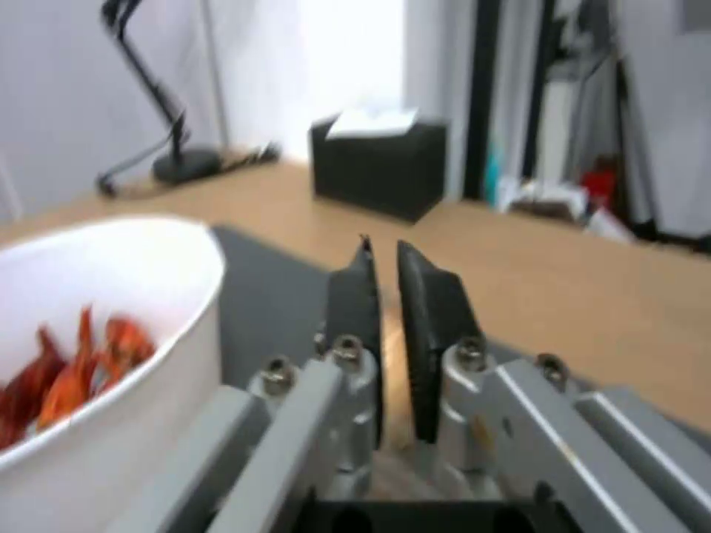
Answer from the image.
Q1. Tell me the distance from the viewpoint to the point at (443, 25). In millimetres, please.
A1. 694

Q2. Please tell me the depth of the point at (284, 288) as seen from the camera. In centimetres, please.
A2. 42.7

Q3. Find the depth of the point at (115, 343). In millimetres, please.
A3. 318

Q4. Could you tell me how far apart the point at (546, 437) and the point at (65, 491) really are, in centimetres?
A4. 21.4

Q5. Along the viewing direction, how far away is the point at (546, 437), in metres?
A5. 0.064

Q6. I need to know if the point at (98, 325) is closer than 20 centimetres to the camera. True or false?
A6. false

